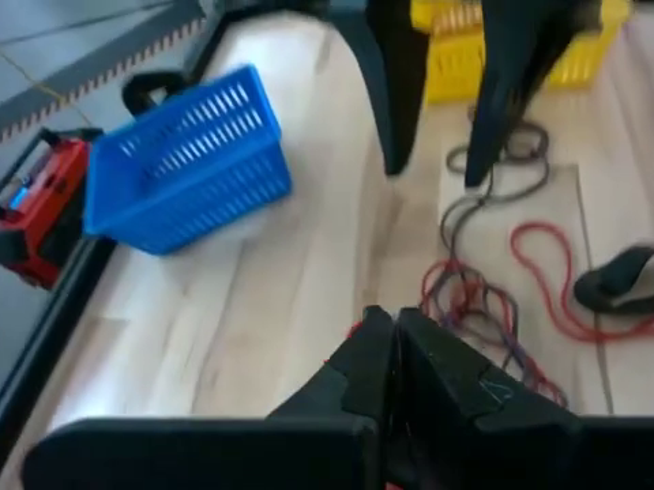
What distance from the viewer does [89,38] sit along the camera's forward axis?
121.99 inches

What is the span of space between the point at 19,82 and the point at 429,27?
3562 mm

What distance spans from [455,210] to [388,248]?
5.0 cm

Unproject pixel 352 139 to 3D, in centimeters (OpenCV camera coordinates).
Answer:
(2.1, -8.6, 35.9)

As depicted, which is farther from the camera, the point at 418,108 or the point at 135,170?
the point at 135,170

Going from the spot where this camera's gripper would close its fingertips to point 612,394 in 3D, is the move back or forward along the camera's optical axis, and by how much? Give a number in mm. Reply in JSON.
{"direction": "forward", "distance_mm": 88}

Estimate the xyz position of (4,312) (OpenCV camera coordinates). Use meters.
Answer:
(-1.238, 0.260, 1.765)

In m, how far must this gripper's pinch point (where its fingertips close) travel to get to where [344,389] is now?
0.05

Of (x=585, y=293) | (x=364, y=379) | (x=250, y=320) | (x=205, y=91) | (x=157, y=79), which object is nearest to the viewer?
(x=364, y=379)

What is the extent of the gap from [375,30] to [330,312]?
6.38 inches

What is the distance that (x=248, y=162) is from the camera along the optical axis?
1.008 ft

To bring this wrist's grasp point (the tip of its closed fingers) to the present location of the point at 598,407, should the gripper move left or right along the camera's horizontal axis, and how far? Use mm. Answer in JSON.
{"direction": "right", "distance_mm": 109}

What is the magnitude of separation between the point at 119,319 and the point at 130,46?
9.705ft

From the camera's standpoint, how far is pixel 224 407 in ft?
0.87

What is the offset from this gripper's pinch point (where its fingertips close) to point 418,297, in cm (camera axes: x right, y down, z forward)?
(3.8, 1.1, 15.1)

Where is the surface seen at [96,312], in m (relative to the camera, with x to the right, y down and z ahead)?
(-0.177, 0.052, 0.349)

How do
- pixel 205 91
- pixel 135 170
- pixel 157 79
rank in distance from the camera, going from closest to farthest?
pixel 205 91
pixel 135 170
pixel 157 79

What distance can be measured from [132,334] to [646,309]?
0.32 metres

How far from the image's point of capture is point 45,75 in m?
2.99

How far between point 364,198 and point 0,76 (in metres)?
3.89

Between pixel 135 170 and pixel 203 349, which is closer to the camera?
pixel 203 349

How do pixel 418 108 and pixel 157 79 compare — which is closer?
pixel 418 108

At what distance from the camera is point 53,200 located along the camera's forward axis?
1401 mm

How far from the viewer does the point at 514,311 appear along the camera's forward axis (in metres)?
0.23

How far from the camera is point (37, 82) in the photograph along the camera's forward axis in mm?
2960

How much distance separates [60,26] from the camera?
3.42 meters

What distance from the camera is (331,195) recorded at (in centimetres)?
33.1
